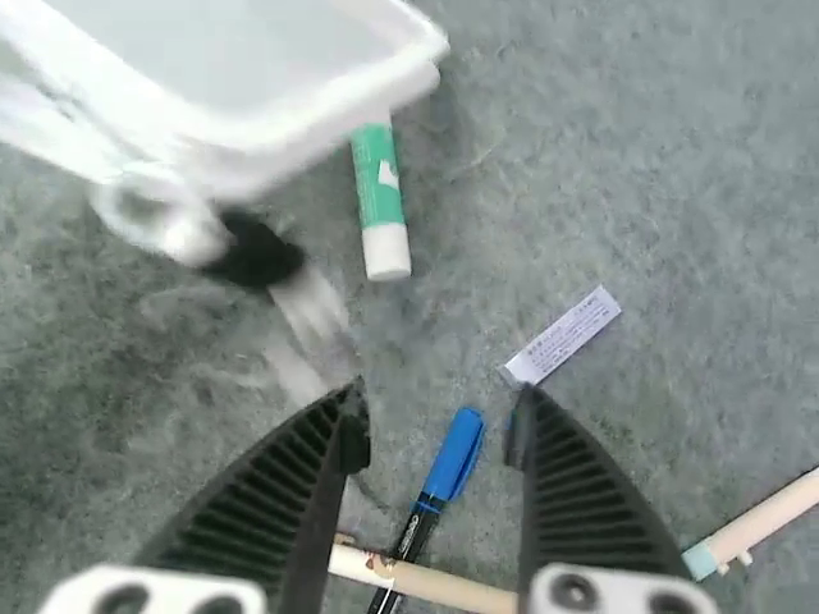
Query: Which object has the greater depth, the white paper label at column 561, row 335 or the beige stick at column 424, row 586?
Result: the white paper label
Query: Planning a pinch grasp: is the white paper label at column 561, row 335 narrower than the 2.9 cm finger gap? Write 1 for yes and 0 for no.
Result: 1
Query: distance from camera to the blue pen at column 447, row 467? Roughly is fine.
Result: about 24 cm
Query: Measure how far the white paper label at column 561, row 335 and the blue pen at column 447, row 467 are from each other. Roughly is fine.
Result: about 8 cm
